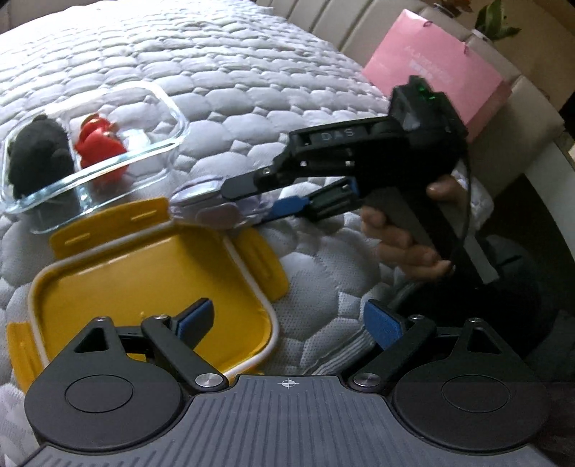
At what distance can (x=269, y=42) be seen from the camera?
57.5 cm

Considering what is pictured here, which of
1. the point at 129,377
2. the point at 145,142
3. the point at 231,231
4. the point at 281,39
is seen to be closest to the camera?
the point at 129,377

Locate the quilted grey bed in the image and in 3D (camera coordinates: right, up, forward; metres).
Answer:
(272,72), at (-0.029, 0.325, 0.464)

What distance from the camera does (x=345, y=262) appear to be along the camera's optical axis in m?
0.27

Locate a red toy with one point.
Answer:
(98, 143)

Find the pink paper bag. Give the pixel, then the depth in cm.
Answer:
(435, 77), 47.8 cm

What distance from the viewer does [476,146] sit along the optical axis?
0.57 meters

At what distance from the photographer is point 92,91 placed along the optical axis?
278 millimetres

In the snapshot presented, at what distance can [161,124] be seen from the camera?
291 mm

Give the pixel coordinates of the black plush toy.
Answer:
(36, 158)

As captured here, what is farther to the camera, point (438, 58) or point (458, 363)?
point (438, 58)

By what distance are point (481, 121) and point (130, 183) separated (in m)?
0.69

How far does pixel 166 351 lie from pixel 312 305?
0.17 meters

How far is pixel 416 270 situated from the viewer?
0.667 feet

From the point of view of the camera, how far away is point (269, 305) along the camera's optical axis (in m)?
0.21

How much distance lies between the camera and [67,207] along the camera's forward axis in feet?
0.60

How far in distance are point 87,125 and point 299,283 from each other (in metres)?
0.26

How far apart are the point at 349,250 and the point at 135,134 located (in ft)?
0.92

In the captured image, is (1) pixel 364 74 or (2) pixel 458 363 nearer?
(2) pixel 458 363

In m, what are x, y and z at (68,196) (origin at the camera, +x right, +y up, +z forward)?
(-0.203, 0.037, 0.186)

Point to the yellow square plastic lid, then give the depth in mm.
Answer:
(143, 272), 186 mm

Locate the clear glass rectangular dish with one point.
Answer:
(168, 143)

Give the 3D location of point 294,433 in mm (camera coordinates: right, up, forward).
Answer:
(1, -40, 44)
